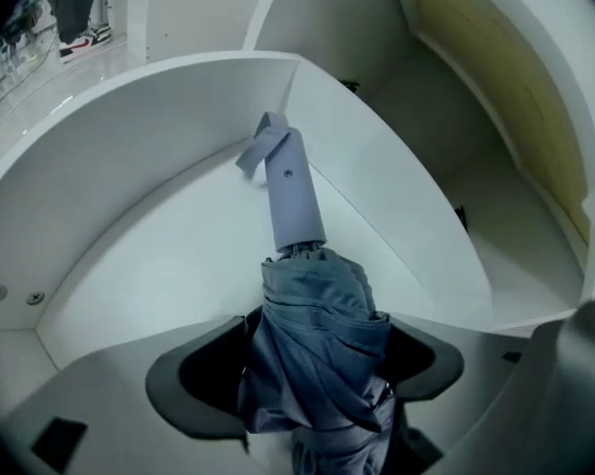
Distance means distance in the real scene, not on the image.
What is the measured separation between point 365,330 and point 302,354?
0.033 m

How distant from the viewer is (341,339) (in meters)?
0.069

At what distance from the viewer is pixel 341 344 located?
68mm

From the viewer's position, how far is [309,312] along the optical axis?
75 millimetres

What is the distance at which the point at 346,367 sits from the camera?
0.065 m

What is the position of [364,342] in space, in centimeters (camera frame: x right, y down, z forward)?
(3.2, 5.2, 6.8)

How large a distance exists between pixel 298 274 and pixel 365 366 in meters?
0.058

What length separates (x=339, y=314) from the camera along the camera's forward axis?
7.3cm

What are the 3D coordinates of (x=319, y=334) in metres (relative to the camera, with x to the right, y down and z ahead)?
(0.010, 0.047, 0.071)

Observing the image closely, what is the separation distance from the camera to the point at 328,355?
68 mm

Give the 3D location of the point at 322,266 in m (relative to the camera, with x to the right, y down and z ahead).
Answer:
(0.012, 0.015, 0.081)

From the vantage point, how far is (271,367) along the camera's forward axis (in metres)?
0.070

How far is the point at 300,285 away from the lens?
0.263 feet

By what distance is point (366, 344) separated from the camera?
6.7 centimetres

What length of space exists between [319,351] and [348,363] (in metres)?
0.016
